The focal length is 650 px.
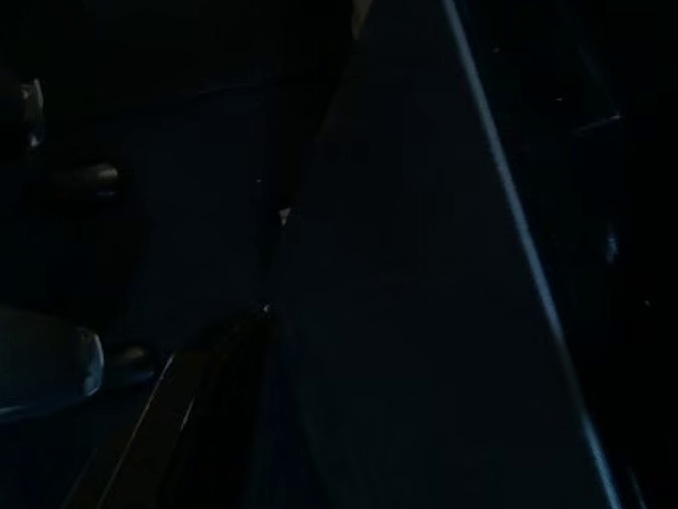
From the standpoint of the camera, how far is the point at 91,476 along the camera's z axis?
7.4 centimetres

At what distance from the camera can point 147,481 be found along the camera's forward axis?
7.1 cm

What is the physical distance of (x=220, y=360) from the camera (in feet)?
0.294

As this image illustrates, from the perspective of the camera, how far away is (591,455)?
0.165 meters

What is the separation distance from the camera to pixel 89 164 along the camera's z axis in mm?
916

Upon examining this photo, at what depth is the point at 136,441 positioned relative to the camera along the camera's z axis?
76mm

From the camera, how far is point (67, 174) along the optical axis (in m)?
0.900

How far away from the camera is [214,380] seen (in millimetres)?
84
